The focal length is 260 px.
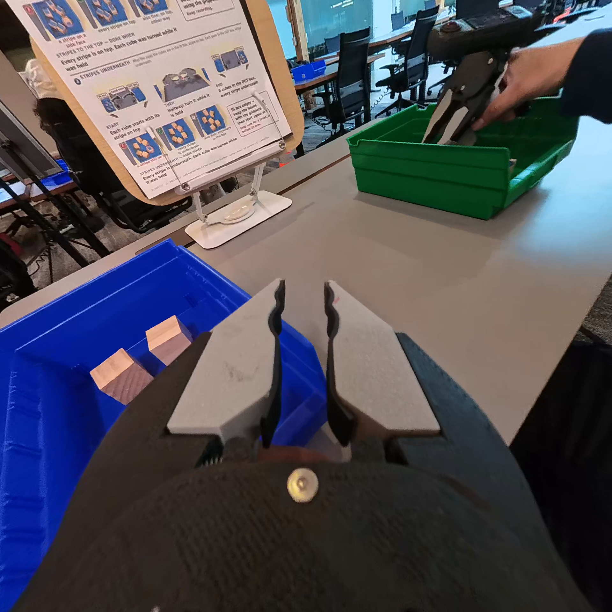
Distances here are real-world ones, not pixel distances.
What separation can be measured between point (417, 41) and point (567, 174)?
12.776 feet

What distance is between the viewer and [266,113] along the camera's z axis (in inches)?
17.78

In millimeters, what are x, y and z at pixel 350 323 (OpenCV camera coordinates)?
(17, 7, 100)

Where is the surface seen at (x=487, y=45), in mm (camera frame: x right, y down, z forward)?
(227, -325, 320)

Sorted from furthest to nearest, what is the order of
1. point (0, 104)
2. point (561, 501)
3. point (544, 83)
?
point (0, 104) → point (544, 83) → point (561, 501)

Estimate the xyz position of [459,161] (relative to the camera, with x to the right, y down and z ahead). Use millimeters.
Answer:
(215, -203, 360)

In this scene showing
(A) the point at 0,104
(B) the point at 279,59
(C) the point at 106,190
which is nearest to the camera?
(B) the point at 279,59

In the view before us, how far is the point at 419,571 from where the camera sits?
0.131 feet

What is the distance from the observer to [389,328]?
0.319 ft

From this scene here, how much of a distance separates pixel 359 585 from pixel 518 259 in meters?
0.393

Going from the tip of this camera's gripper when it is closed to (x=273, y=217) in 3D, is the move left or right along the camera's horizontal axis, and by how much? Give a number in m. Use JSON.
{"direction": "left", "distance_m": 0.069}

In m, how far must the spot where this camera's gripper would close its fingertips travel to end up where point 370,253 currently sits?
0.267

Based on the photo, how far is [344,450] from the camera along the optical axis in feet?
0.704

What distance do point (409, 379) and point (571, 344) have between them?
1.680ft

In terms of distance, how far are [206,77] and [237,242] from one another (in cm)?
25.4

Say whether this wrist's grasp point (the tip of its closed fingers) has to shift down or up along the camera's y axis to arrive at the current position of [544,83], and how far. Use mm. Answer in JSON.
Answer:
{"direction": "up", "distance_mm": 280}

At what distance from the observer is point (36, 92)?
128.3cm

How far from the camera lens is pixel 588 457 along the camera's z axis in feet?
0.989

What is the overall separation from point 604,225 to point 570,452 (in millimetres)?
288

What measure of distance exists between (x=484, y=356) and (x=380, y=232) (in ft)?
0.831

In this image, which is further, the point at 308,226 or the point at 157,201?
the point at 308,226

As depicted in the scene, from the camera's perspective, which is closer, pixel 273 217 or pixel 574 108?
pixel 574 108

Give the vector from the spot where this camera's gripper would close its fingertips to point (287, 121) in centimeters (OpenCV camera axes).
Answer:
(-3.4, -32.2, 31.7)

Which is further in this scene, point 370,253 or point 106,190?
point 106,190

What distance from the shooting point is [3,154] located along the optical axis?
3.804ft

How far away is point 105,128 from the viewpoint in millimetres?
357

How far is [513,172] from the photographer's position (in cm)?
46.0
